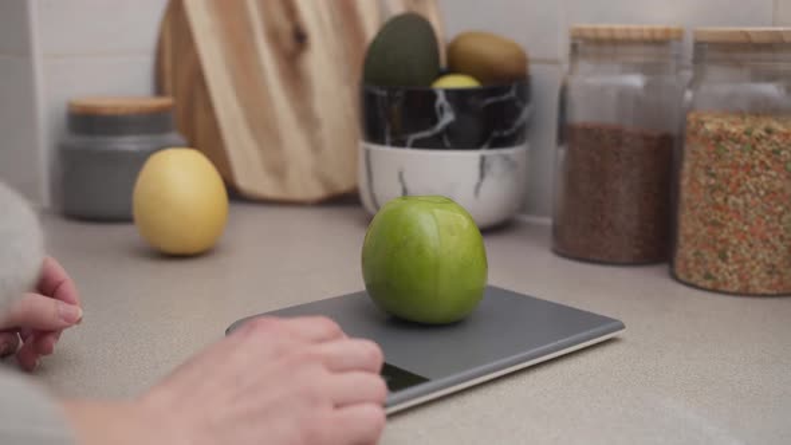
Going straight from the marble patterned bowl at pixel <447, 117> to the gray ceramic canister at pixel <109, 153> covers 30.6 centimeters.
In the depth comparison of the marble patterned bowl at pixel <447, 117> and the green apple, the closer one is the green apple.
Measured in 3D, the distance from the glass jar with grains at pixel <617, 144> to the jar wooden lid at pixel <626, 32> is 8.6 centimeters.
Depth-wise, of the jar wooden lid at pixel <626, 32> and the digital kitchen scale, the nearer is the digital kitchen scale.
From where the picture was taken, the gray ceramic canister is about 125.7 centimeters away.
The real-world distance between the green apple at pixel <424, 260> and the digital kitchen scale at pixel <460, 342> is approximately 5.7 centimeters.
